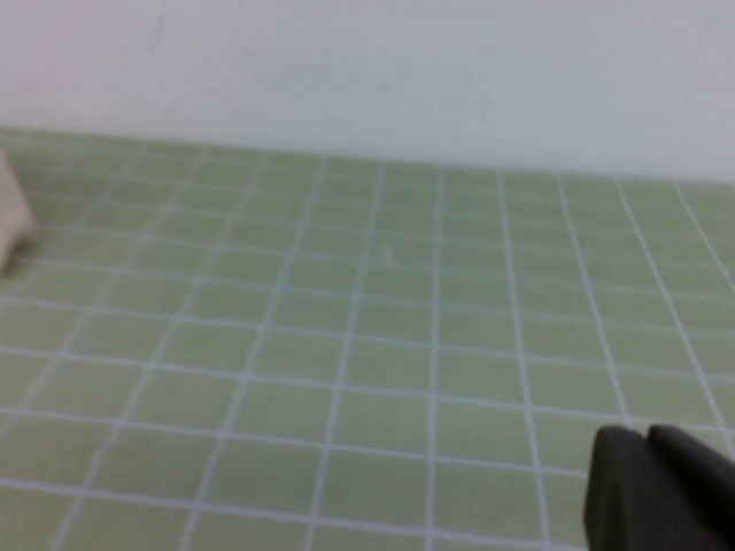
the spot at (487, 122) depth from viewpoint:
57.1 centimeters
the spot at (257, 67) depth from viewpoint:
55.6 centimeters
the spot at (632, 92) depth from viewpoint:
55.0 centimeters
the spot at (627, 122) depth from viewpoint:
56.5 centimeters
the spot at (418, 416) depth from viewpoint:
35.7 centimeters
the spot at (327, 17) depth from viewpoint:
52.8 centimeters
